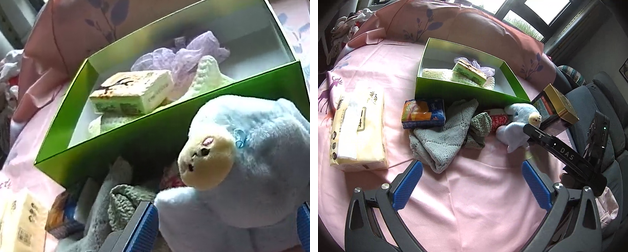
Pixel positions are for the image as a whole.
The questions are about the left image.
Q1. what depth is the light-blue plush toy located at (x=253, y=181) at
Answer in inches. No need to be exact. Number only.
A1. 4

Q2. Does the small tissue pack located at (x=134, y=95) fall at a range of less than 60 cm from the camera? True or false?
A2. True.

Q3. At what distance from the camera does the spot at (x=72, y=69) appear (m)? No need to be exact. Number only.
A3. 0.66

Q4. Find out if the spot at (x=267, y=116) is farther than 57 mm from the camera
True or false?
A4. True.

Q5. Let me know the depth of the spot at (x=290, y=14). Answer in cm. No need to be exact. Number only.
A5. 33

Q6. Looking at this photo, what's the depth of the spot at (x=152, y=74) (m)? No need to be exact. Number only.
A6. 0.26

